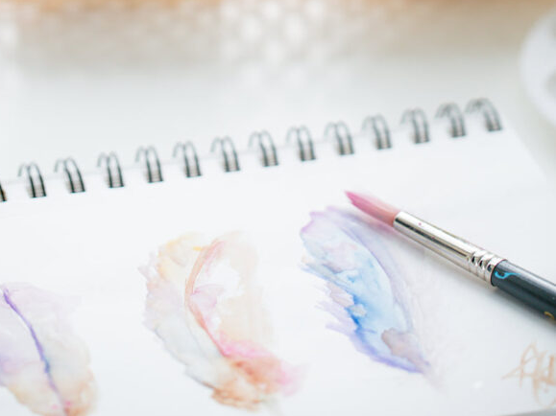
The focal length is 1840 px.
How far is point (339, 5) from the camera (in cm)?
70.2
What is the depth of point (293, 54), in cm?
67.5
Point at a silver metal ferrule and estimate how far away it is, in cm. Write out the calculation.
Position in the image: (447, 246)
Endpoints: (395, 218), (493, 269)
Size in the image = √((493 - 395)² + (269 - 218)²) = 110 px
Actual size ≈ 3.3 cm
Distance from the camera = focal length × actual size / size in the image = 1840 × 3.3 / 110 = 55.2 cm
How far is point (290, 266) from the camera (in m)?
0.55
